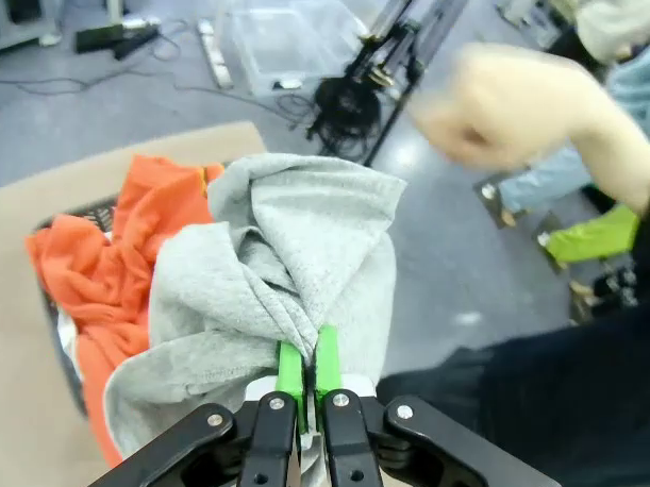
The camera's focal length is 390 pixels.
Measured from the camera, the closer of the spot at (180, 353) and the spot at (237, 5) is the spot at (180, 353).
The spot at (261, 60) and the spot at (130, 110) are 70.7 cm apart.
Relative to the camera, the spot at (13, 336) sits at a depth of 38.5 cm.
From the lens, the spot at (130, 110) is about 150.7 cm away.
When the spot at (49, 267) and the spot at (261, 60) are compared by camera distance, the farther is the spot at (261, 60).
